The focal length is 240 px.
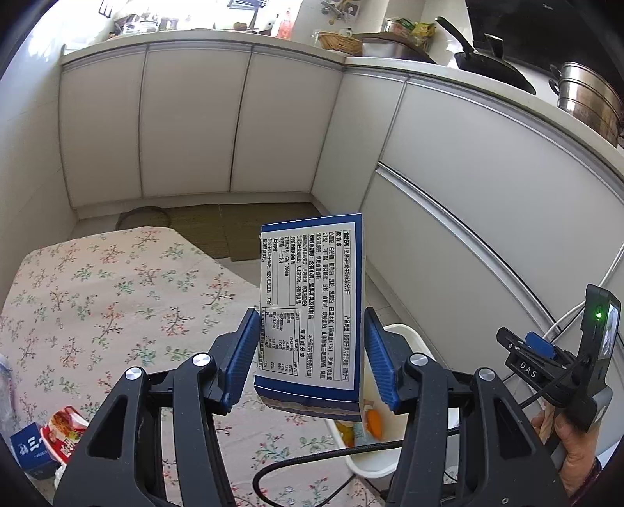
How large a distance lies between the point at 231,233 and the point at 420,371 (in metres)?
0.937

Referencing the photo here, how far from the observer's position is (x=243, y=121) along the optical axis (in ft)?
2.673

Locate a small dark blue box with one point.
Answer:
(29, 451)

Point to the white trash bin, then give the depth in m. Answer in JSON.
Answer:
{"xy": [418, 343], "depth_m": 0.389}

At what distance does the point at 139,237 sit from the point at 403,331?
56.0cm

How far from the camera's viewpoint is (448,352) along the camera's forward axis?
551mm

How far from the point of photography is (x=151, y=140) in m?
0.692

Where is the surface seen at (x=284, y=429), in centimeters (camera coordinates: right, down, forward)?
(-3.3, 21.2, 23.5)

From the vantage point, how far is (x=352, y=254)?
4.44 inches

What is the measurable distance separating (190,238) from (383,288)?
0.746 m

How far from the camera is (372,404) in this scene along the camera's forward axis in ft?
1.565

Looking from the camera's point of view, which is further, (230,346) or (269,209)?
(269,209)

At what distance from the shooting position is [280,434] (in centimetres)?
22.9

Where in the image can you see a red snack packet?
(64, 433)

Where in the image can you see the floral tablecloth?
(98, 296)

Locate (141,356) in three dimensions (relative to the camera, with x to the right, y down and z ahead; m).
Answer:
(-0.236, 0.140, 0.250)

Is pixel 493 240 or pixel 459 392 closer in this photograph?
pixel 459 392

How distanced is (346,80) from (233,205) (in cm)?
76.3

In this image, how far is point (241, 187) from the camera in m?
1.018

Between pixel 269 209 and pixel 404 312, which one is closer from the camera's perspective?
pixel 404 312

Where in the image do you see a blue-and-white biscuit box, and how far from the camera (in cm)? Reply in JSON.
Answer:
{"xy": [310, 312], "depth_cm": 11.1}

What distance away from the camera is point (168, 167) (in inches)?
31.39
